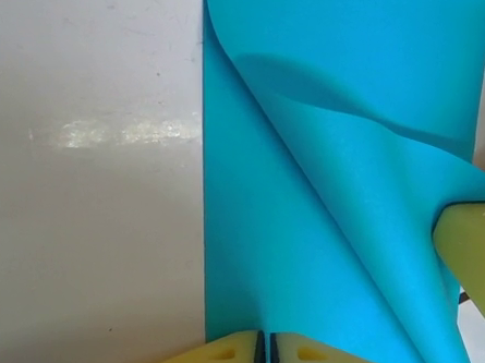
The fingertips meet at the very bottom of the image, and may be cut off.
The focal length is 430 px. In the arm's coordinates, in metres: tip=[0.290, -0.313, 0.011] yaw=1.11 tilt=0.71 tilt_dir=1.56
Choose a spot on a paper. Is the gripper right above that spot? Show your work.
Paper: pixel (350, 94)
Going straight down, the gripper lands at: (260, 346)
Error right in the image: about 0.026 m
Error up in the image: about 0.055 m
Image right, in the arm's axes = (cos(yaw), sin(yaw)) = (cos(1.11), sin(1.11)) = (0.445, 0.896)
Image up, in the arm's axes = (-sin(yaw), cos(yaw)) = (-0.896, 0.445)
Move = error right * image right + error up * image up = 0.026 * (0.445, 0.896) + 0.055 * (-0.896, 0.445) = (-0.038, 0.048) m
Target = tip + move = (0.290, -0.313) + (-0.038, 0.048) = (0.252, -0.265) m
Distance to move = sqrt((-0.038)^2 + 0.048^2) = 0.061 m
Lined up (within 0.02 m)? 0.061 >= 0.02, so no
